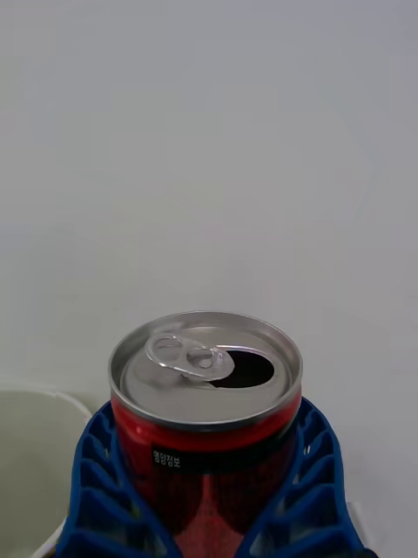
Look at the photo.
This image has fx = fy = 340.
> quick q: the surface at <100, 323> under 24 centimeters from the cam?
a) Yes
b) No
b)
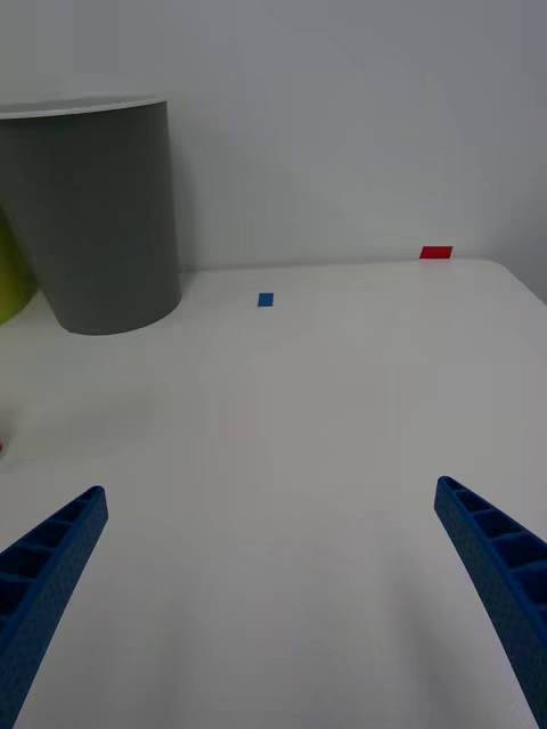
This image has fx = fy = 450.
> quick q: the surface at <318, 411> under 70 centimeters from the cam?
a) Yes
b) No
a)
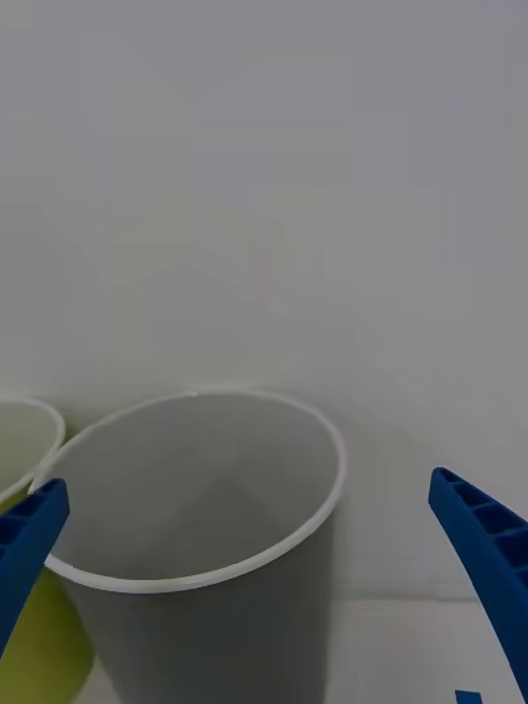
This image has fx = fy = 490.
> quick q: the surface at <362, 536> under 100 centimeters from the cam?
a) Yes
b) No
a)
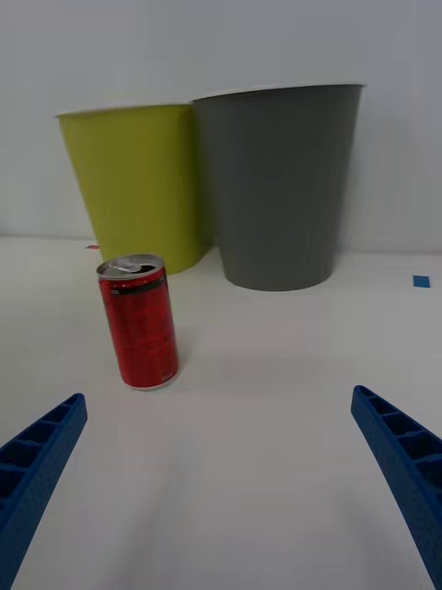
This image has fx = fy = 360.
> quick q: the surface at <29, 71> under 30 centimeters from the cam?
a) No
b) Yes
a)
